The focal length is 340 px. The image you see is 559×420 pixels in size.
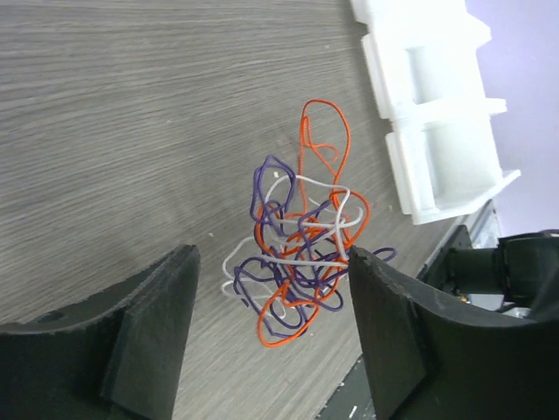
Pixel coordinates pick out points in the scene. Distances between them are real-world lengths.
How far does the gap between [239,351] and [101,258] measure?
109 millimetres

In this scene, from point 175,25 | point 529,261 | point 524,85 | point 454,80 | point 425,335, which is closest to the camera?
point 425,335

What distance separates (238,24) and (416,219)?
0.27 meters

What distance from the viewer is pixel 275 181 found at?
0.28 m

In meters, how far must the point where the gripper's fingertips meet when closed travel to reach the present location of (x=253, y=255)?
0.10

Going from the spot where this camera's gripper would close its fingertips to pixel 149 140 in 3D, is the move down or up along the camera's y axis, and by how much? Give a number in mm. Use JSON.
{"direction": "up", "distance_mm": 62}

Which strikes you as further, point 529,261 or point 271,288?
point 529,261

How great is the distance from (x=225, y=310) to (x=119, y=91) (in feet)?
0.49

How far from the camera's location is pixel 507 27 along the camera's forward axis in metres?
0.58

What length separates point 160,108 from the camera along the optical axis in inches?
8.47

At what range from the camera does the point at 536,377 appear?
0.05 m

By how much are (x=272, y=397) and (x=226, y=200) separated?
0.475ft

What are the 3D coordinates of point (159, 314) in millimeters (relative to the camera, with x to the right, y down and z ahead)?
(-34, 29, 97)

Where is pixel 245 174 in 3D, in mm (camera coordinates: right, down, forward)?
(-26, -28, 256)

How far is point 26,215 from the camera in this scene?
0.525ft

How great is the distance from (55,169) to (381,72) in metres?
0.34

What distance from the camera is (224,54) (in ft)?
0.85

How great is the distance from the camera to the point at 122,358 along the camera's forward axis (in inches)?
2.92

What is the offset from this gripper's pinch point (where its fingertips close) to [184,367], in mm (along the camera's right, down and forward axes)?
(-54, 74, 53)

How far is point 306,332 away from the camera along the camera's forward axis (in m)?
0.28

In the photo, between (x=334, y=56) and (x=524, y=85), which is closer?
(x=334, y=56)

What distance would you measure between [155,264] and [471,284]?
0.46m

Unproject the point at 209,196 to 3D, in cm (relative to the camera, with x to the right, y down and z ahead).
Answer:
(-4.8, -1.0, 23.2)

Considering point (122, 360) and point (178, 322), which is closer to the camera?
point (122, 360)

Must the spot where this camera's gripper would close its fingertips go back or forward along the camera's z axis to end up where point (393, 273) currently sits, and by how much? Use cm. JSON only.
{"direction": "back", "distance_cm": 4.3}

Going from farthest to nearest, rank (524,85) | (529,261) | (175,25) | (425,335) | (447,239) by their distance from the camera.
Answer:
(524,85) > (447,239) > (529,261) > (175,25) > (425,335)

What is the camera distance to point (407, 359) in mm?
82
